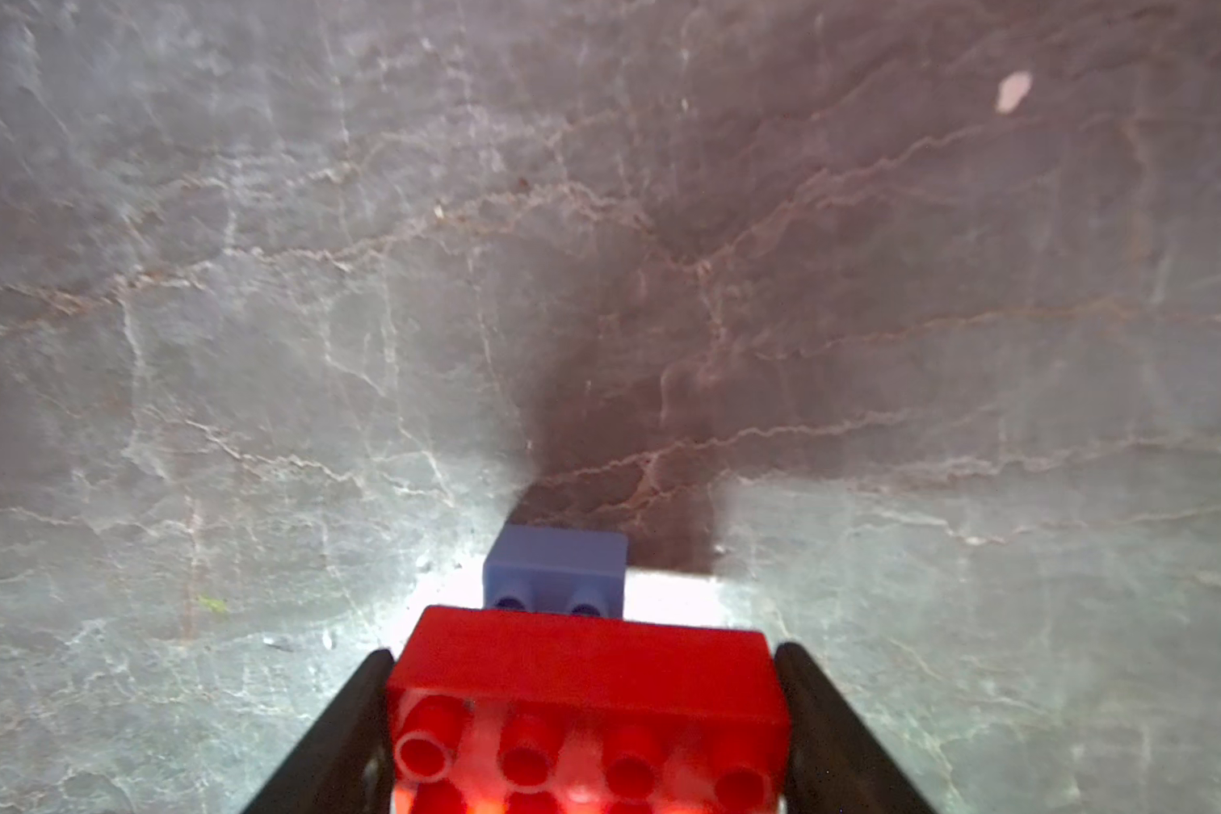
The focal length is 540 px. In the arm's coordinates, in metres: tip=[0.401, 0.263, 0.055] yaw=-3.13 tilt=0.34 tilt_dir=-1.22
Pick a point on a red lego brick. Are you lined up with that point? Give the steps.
Red lego brick: at (589, 739)
Where the gripper would land: (590, 683)
Gap right in the image ≈ 0.002 m
Gap up in the image ≈ 0.001 m
Image right, in the arm's axes = (cos(yaw), sin(yaw)) = (cos(-3.13), sin(-3.13)) = (-1.000, -0.012)
Image up, in the arm's axes = (-sin(yaw), cos(yaw)) = (0.012, -1.000)
Move = gap right · image right + gap up · image up = 0.002 · (-1.000, -0.012) + 0.001 · (0.012, -1.000) = (-0.002, -0.001) m
Goal = tip + move = (0.401, 0.263) + (-0.002, -0.001) = (0.399, 0.262) m
Length of the move = √((-0.002)² + (-0.001)²) = 0.002 m
Lined up (within 0.02 m)? 0.002 < 0.02, so yes
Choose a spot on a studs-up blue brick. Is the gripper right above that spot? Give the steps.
Studs-up blue brick: at (551, 571)
Where the gripper would land: (590, 683)
Gap right in the image ≈ -0.011 m
Gap up in the image ≈ 0.009 m
Image right, in the arm's axes = (cos(yaw), sin(yaw)) = (cos(-3.13), sin(-3.13)) = (-1.000, -0.012)
Image up, in the arm's axes = (-sin(yaw), cos(yaw)) = (0.012, -1.000)
Move = gap right · image right + gap up · image up = -0.011 · (-1.000, -0.012) + 0.009 · (0.012, -1.000) = (0.011, -0.009) m
Goal = tip + move = (0.401, 0.263) + (0.011, -0.009) = (0.412, 0.254) m
Length of the move = √(0.011² + (-0.009)²) = 0.014 m
Lined up (within 0.02 m)? 0.014 < 0.02, so yes
